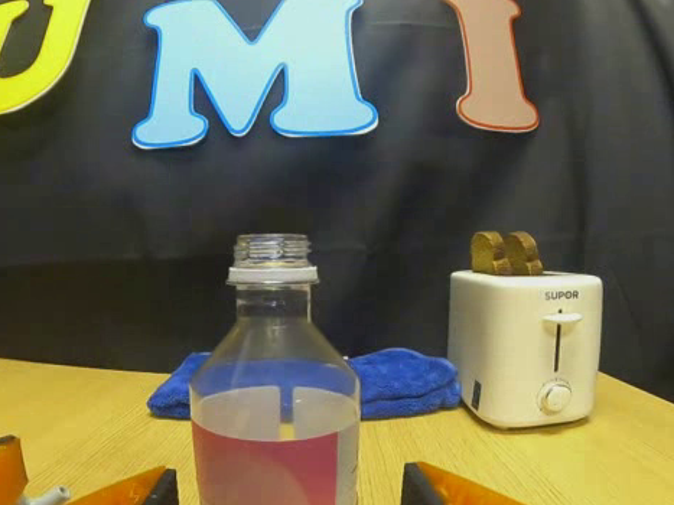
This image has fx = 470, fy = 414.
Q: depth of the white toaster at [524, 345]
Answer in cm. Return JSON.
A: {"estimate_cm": 37.4}
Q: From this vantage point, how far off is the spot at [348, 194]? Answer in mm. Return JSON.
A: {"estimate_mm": 641}
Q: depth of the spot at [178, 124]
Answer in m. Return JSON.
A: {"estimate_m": 0.638}
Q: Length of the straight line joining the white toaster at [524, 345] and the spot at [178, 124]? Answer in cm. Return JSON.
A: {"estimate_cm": 57.2}
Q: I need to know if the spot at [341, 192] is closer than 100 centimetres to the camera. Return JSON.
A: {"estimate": true}
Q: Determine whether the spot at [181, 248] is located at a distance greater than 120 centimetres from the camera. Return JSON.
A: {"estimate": false}
